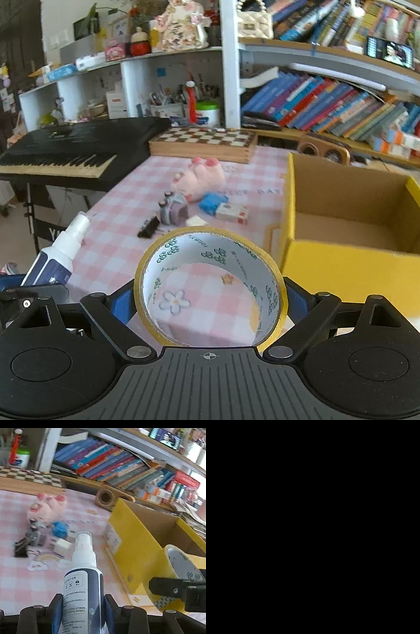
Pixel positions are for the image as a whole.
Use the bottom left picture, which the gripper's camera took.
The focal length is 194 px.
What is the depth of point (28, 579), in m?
0.329
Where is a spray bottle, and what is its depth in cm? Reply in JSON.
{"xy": [83, 587], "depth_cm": 12.7}
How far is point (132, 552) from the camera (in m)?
0.397
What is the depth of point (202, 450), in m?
0.734
